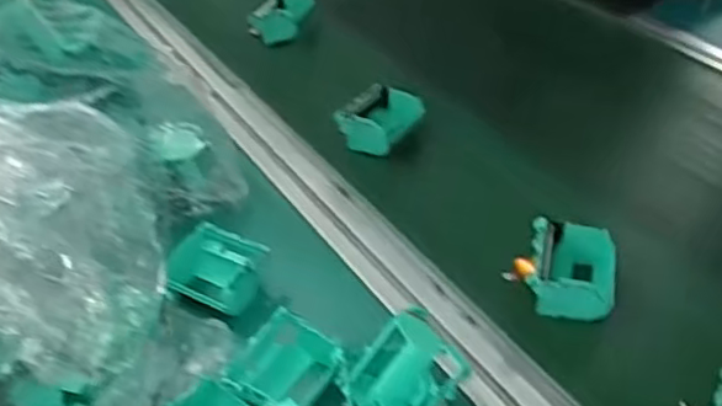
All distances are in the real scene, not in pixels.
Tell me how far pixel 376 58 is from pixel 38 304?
659 millimetres

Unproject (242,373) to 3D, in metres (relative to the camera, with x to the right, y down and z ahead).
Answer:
(-0.083, 0.118, 0.537)

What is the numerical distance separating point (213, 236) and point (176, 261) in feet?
0.123

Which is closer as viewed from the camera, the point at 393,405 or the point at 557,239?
the point at 393,405

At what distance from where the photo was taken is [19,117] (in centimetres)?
46.2

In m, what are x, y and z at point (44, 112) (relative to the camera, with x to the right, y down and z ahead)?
(-0.194, -0.056, 0.474)

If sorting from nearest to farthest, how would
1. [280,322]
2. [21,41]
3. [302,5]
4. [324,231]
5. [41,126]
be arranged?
[41,126] → [280,322] → [21,41] → [324,231] → [302,5]

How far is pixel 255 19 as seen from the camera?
95.5cm

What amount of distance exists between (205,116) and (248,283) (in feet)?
0.610

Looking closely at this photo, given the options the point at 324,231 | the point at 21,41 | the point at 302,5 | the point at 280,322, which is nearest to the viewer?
the point at 280,322

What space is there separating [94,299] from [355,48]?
2.040 feet

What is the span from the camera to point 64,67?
629 mm

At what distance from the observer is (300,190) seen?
72.9 centimetres

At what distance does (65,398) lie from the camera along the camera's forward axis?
0.493 m

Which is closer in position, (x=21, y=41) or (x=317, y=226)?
(x=21, y=41)

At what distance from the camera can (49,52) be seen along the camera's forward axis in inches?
24.85

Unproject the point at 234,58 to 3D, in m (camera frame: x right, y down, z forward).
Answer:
(-0.185, -0.213, 1.136)

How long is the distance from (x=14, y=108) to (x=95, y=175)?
0.061 metres

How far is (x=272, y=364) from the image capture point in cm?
55.2

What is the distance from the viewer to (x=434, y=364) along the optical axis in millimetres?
492

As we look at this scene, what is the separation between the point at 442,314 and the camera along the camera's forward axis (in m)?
0.595

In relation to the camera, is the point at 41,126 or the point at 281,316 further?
the point at 281,316

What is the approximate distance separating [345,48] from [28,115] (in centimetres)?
60.0
